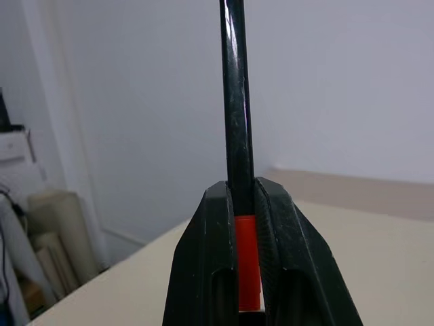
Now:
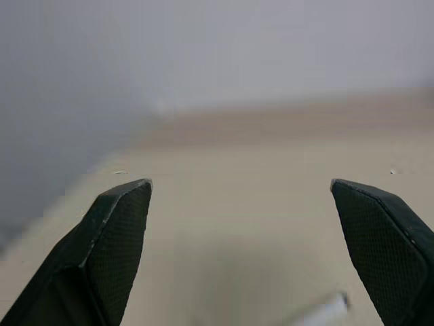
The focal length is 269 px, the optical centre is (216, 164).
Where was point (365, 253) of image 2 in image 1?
on the gripper
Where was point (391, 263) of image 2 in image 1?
on the gripper
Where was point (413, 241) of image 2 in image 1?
on the gripper
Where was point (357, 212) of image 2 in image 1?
on the gripper
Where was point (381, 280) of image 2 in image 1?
on the gripper
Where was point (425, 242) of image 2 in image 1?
on the gripper
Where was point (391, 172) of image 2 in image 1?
out of view
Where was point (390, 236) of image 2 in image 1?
on the gripper
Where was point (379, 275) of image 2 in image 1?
on the gripper
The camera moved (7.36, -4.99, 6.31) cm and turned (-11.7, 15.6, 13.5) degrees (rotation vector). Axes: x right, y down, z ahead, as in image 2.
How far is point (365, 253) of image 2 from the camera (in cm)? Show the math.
Same point in image 1: it moves with the camera, so can't triangulate
Depth by eye ≈ 7.8 cm
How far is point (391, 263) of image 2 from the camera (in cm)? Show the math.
Same point in image 1: it moves with the camera, so can't triangulate
Depth by eye ≈ 6.6 cm
